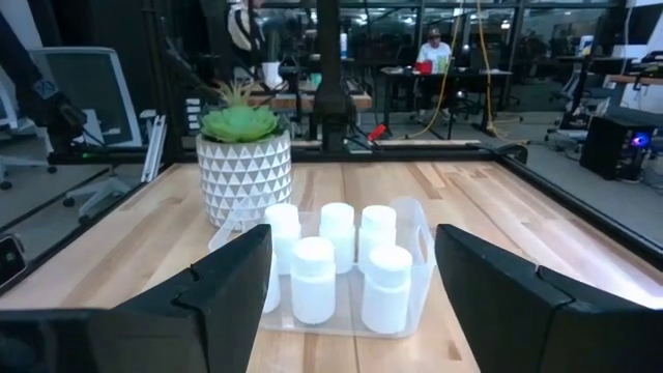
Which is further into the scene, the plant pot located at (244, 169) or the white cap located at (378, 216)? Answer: plant pot
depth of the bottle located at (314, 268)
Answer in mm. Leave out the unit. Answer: 261
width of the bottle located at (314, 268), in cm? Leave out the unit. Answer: 3.6
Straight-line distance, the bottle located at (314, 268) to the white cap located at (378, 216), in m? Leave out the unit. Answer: 0.099
